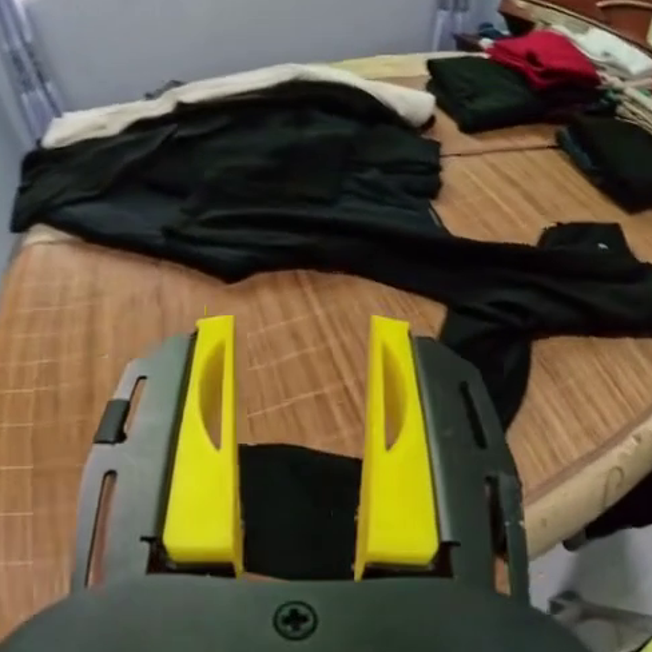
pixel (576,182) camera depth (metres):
0.985
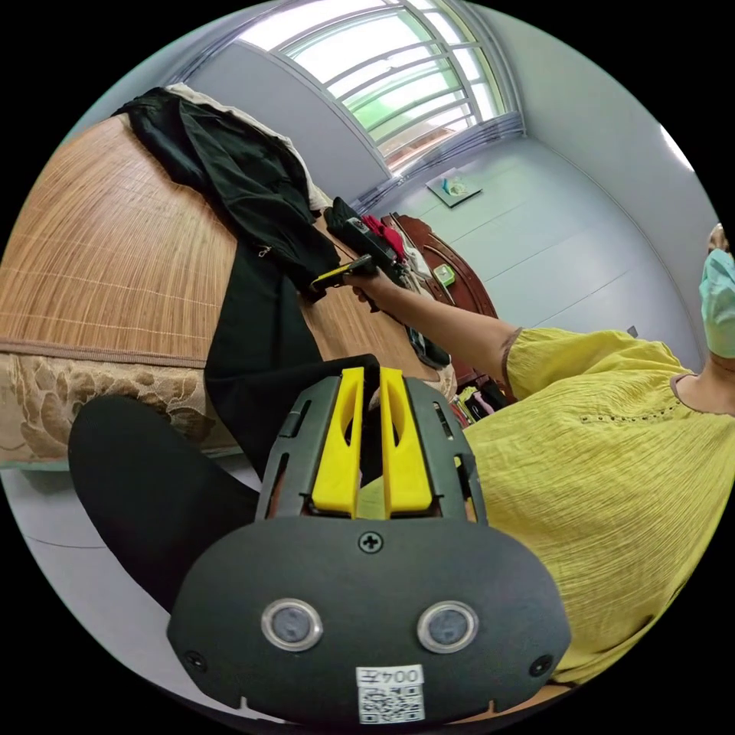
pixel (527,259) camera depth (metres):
1.796
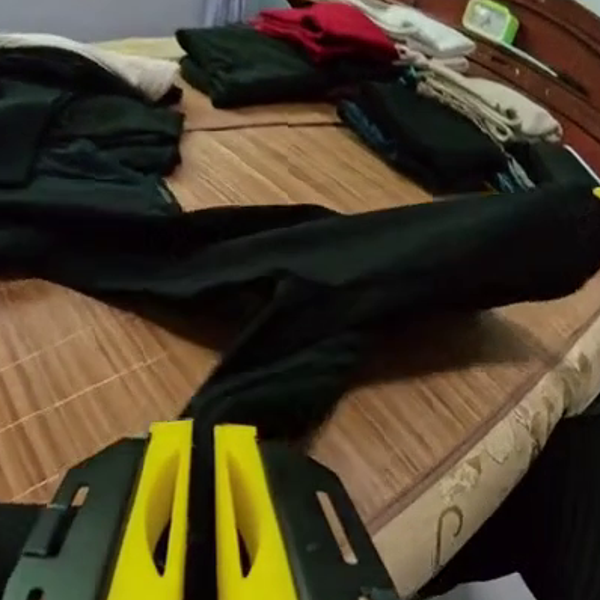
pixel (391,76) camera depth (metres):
1.461
